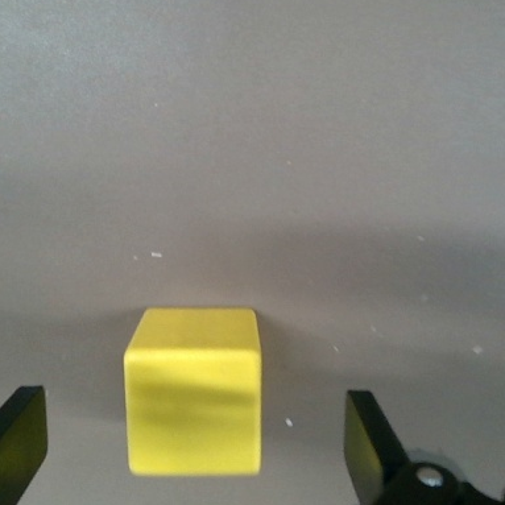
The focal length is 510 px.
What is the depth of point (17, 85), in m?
0.22
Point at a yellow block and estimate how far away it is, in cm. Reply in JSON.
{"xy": [193, 405], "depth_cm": 18.7}
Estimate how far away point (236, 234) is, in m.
0.23
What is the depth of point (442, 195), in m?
0.22
